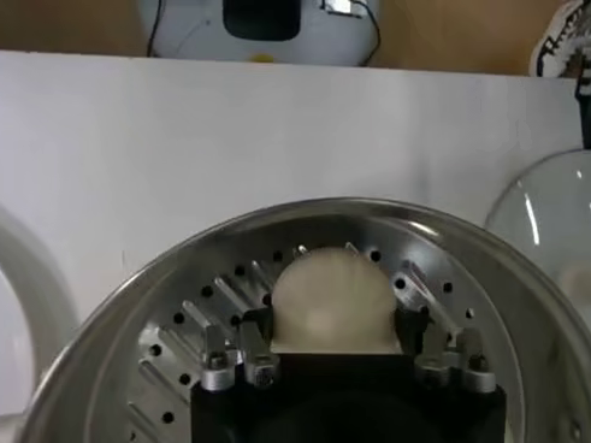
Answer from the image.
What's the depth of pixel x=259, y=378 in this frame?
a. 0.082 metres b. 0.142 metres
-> b
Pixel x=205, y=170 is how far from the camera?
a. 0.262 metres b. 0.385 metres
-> b
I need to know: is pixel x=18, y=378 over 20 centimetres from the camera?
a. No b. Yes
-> b
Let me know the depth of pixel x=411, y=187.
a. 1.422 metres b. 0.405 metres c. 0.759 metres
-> b
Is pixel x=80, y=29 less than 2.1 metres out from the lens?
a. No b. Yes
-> b
